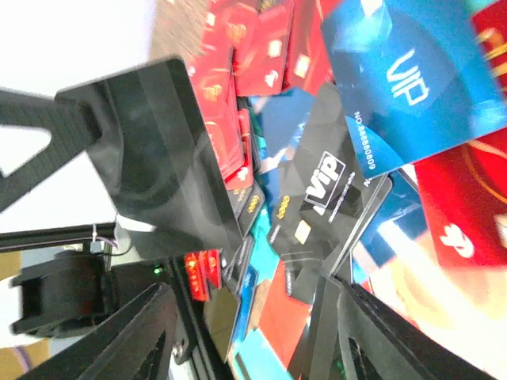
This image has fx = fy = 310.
Side of the blue VIP card located at (420, 95) the gripper is on (as seen in the image): left
On the horizontal axis of the image, the gripper is positioned relative to the glossy black card located at (154, 158) on the right.
Sliding the glossy black card located at (154, 158) over to the blue VIP card located at (420, 95) would move it in the image in this vertical direction: up.
